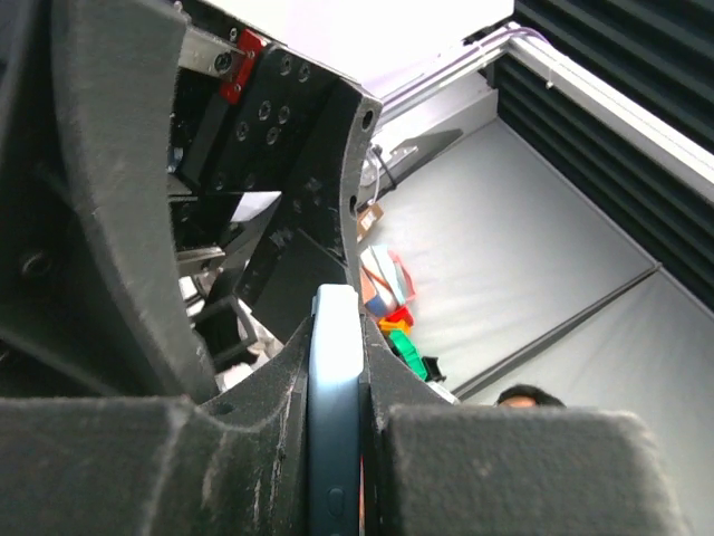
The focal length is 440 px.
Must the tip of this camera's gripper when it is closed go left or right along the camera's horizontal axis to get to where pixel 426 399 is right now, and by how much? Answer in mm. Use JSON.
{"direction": "right", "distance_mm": 19}

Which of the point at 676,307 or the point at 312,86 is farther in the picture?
the point at 676,307

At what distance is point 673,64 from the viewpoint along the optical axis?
69.13 inches

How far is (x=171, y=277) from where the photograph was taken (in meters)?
0.09

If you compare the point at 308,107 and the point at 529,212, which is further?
the point at 529,212

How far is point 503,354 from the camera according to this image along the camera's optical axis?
2.39 meters

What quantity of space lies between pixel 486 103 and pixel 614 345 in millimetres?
1756

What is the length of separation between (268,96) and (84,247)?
70 mm

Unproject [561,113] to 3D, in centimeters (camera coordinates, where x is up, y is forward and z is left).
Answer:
(90.9, 246.4, -114.8)

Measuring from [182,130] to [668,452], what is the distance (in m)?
2.56

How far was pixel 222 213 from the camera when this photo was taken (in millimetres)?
170

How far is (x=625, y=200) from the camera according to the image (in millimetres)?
2423

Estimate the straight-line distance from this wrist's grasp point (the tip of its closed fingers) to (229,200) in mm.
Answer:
66

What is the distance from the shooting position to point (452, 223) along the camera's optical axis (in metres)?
2.85

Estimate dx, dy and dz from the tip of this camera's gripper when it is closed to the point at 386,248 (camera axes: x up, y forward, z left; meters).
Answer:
(0.174, 2.576, -0.172)

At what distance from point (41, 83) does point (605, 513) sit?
3.77 inches

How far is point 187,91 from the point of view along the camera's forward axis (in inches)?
4.99

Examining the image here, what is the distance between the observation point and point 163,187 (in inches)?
3.43

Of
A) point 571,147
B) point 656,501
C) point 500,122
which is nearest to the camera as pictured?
point 656,501

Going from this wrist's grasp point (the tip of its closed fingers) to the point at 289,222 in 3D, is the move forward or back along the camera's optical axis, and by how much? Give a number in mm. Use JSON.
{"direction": "forward", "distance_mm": 24}

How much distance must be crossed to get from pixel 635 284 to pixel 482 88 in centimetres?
157.4

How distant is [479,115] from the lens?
3.04 meters

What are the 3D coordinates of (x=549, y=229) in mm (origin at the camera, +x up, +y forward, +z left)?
(269, 2667, -1162)

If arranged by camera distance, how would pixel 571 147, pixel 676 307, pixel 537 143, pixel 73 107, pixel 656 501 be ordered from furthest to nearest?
pixel 537 143 → pixel 571 147 → pixel 676 307 → pixel 73 107 → pixel 656 501

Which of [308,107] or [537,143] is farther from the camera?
[537,143]

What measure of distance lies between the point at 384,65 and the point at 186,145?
67.5 cm

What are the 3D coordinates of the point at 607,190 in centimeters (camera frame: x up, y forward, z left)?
(47.5, 248.0, -141.7)
